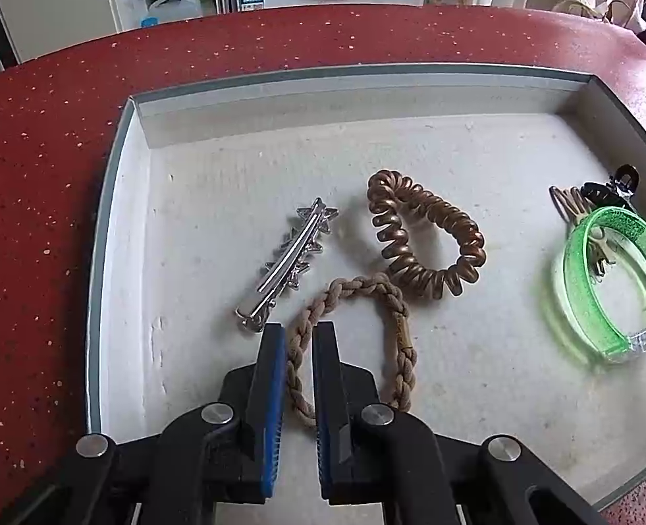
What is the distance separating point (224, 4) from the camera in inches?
32.94

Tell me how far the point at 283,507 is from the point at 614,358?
14.8 cm

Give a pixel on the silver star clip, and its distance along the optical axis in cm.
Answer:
(290, 261), 15.6 cm

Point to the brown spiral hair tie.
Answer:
(422, 241)

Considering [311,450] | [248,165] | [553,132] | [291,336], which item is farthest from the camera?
[553,132]

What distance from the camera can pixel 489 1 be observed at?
3.481 ft

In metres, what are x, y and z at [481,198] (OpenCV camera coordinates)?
(0.077, -0.030, 0.185)

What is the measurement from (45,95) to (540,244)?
0.332 m

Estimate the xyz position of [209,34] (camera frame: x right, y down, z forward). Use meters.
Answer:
(-0.086, -0.172, 0.265)

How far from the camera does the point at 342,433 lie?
3.15 inches

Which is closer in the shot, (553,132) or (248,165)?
(248,165)

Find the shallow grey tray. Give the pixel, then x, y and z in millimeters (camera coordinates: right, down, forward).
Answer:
(119, 188), at (-83, -29, 149)

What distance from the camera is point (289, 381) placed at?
0.136 m

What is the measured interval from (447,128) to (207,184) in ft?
0.438

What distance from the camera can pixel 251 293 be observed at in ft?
0.509

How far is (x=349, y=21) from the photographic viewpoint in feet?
0.928

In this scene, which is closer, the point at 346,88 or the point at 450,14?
the point at 346,88

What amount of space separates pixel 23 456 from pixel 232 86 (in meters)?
0.191

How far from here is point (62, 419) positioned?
0.414ft

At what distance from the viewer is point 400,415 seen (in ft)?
0.273
